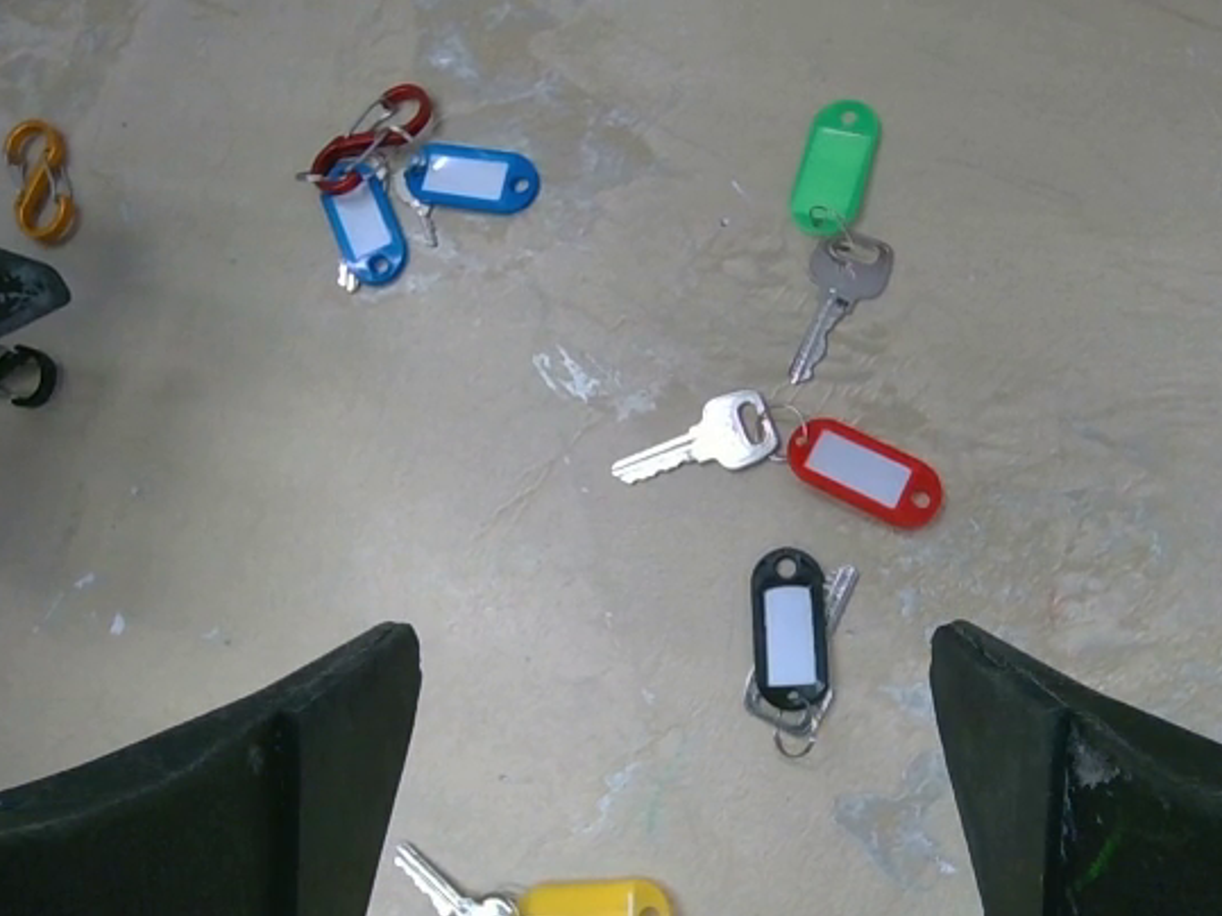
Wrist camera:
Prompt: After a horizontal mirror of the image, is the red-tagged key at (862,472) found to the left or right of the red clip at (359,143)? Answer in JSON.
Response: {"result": "left"}

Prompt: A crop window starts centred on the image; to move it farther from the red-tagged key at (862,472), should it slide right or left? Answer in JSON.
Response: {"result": "left"}

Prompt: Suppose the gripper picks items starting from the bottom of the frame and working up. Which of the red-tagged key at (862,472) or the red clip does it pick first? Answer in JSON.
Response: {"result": "the red-tagged key"}

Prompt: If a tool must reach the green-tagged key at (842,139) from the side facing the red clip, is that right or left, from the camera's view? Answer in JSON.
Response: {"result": "left"}

